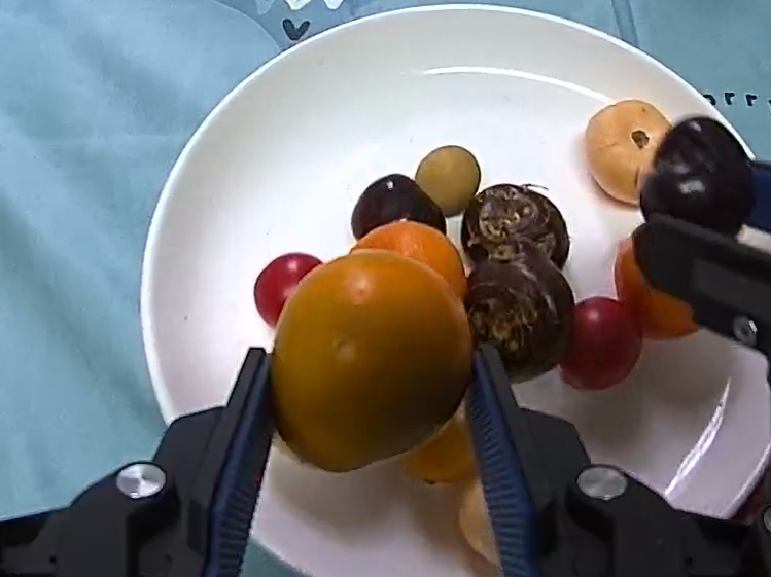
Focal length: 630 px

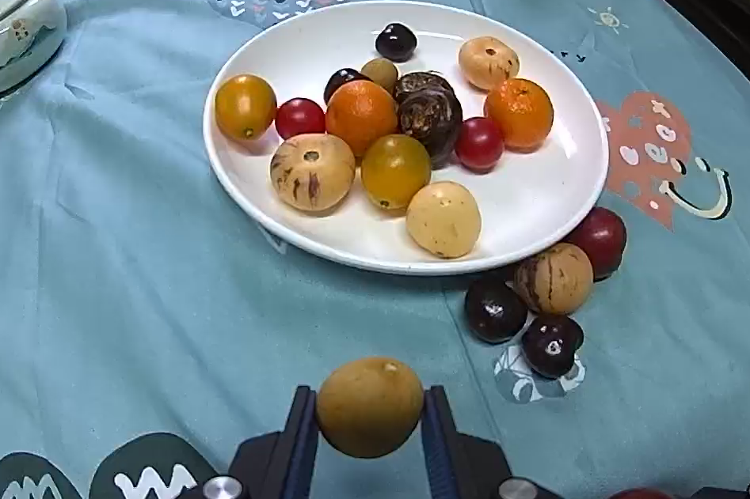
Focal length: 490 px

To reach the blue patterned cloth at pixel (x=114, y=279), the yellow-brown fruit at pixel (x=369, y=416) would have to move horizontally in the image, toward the left.
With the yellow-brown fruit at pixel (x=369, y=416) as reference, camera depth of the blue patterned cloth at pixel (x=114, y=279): farther.
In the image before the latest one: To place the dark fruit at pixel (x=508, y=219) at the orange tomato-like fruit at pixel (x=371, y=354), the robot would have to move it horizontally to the left in the image.
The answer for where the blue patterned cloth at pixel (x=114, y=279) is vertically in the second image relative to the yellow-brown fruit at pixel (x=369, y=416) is up.
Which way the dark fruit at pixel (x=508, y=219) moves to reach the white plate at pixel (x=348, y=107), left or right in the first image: left.
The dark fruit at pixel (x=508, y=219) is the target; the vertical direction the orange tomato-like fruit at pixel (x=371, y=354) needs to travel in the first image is up.
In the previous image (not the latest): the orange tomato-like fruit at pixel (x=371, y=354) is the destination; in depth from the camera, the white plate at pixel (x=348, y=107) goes closer
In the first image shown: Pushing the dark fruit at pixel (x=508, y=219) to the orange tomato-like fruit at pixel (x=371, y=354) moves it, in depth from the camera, closer
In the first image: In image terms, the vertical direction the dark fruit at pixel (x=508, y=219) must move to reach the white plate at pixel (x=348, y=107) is up.
